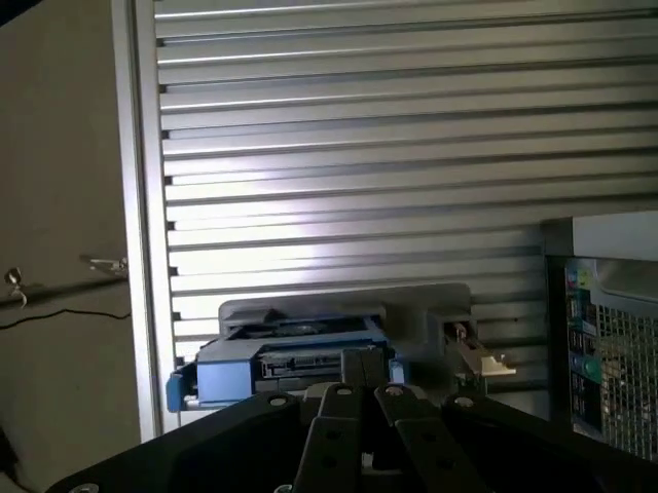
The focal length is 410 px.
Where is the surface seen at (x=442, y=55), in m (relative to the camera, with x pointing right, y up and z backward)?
(0.099, 0.170, -0.349)

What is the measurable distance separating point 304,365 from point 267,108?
24.1 cm

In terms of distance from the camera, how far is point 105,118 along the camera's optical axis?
4.105ft

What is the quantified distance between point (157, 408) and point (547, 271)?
0.362m

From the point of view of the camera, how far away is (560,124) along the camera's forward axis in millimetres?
349

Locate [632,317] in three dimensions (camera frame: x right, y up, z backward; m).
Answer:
(0.198, -0.044, -0.260)

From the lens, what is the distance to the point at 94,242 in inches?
49.47

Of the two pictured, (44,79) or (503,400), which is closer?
(503,400)

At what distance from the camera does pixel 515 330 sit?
0.354 m

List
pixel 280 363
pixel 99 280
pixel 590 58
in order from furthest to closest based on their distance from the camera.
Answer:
pixel 99 280 → pixel 590 58 → pixel 280 363

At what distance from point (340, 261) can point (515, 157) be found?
0.177 meters

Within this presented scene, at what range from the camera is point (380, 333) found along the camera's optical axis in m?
0.239

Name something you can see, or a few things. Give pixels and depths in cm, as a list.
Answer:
- disk [293,357]: 20.1 cm

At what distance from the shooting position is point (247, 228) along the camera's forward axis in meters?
0.355

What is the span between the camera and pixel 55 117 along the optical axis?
126.4 cm

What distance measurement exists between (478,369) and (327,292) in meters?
0.154

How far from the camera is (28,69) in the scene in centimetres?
126.5

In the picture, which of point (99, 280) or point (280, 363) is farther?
point (99, 280)
